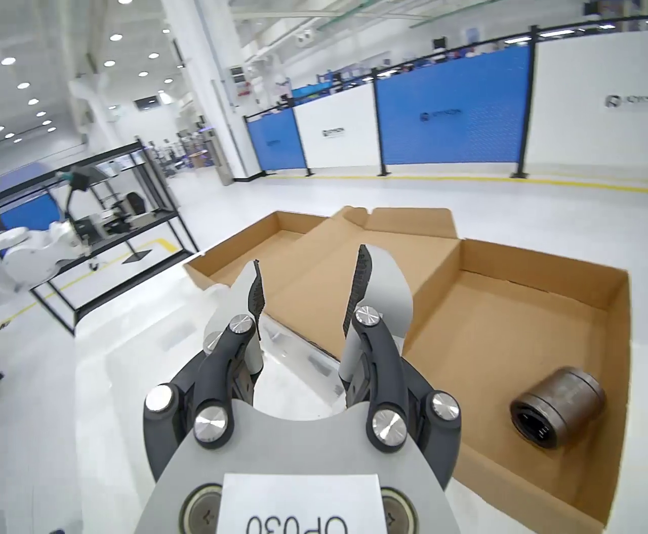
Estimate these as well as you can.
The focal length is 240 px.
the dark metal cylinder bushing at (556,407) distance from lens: 205 millimetres
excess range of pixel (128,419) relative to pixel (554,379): 138 millimetres
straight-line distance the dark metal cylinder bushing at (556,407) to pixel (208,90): 4971 millimetres
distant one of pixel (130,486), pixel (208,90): pixel (208,90)
